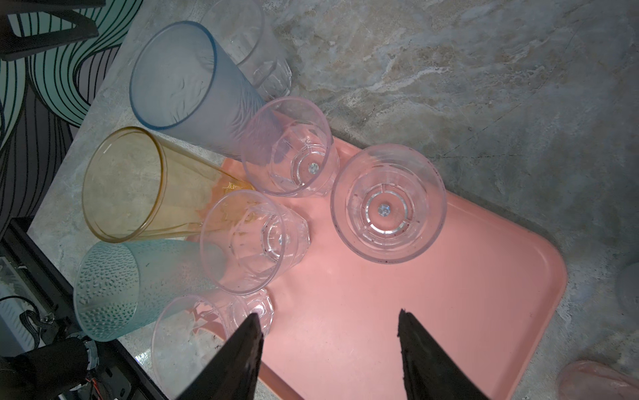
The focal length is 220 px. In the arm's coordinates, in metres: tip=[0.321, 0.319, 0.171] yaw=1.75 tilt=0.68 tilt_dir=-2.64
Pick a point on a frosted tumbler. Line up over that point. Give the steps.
Frosted tumbler: at (214, 96)
Where the gripper would land: (361, 273)
Error right in the image ~ -0.098 m
Error up in the image ~ 0.135 m
Image right, in the arm's axes = (cos(yaw), sin(yaw)) = (cos(1.75), sin(1.75)) = (-0.178, 0.984)
Image up, in the arm's axes = (-sin(yaw), cos(yaw)) = (-0.984, -0.178)
Move = error right * image right + error up * image up = -0.098 * (-0.178, 0.984) + 0.135 * (-0.984, -0.178) = (-0.115, -0.120) m
Target = tip + move = (0.321, 0.319) + (-0.115, -0.120) = (0.206, 0.199) m
Length of the move = sqrt((-0.115)**2 + (-0.120)**2) = 0.166 m
Lined up before moving (within 0.02 m)? 0.166 >= 0.02, so no
